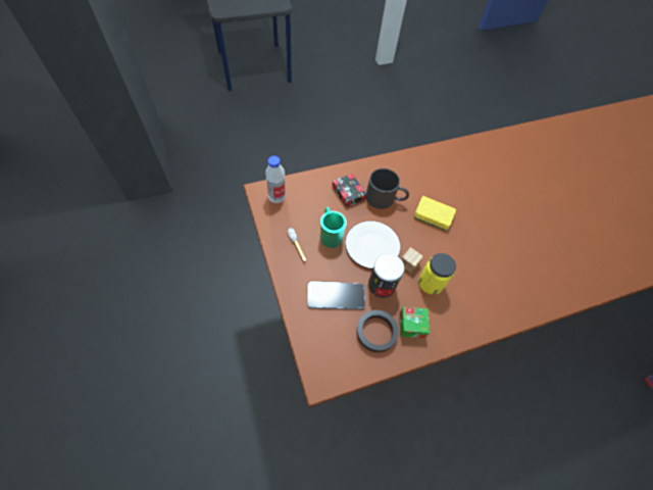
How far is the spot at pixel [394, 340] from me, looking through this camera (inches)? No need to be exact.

approx. 38 in

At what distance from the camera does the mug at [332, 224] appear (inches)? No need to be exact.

approx. 44 in

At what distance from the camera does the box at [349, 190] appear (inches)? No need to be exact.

approx. 46 in

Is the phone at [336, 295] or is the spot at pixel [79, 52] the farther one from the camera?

the spot at pixel [79, 52]

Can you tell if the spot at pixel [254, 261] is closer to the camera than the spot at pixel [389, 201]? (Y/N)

N

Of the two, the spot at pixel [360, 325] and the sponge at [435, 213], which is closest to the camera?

the spot at pixel [360, 325]

